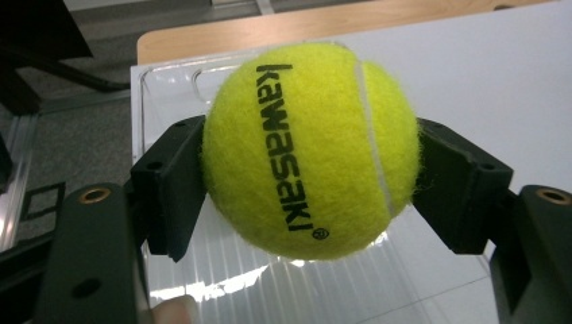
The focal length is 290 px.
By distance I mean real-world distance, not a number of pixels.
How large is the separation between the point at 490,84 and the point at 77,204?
0.384 meters

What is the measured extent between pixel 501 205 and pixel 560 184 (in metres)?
0.253

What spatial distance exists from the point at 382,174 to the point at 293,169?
2.4cm

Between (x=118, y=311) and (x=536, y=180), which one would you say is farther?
(x=536, y=180)

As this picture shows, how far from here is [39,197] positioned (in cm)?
95.1

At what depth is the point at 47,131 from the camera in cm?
110.0

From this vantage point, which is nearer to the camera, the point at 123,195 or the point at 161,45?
the point at 123,195

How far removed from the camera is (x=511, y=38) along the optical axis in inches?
14.59

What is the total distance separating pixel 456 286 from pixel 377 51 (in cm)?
25.8

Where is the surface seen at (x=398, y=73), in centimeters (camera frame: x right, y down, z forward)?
(12.4, -9.8, 32.2)

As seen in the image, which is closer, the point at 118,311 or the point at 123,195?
the point at 118,311

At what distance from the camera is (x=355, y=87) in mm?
77

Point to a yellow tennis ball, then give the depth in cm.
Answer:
(308, 150), 7.4 cm

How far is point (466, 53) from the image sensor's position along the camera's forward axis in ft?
1.143

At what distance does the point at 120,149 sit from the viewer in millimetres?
1069

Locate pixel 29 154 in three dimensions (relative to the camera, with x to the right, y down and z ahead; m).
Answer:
(-0.914, -0.027, 1.032)

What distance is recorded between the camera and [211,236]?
20.9 centimetres

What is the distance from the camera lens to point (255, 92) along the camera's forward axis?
7.7cm
